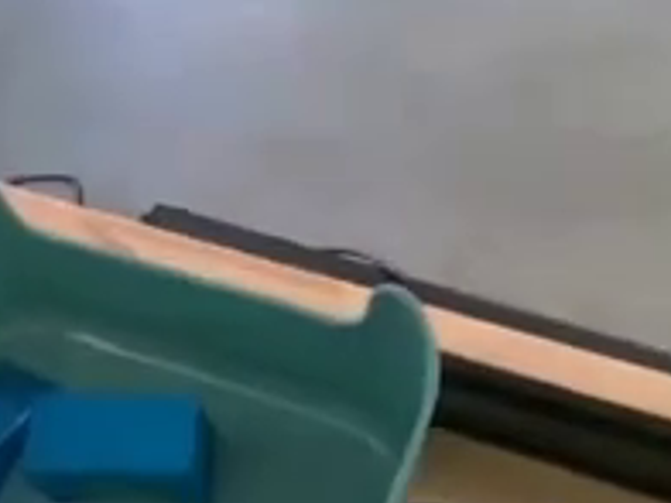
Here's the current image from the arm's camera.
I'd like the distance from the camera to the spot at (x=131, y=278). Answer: Approximately 0.39m.
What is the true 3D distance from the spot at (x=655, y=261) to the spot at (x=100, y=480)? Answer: It comes to 1.14m.
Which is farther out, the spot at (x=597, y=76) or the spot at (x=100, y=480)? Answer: I think the spot at (x=597, y=76).
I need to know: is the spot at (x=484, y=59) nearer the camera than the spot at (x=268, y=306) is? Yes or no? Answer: no
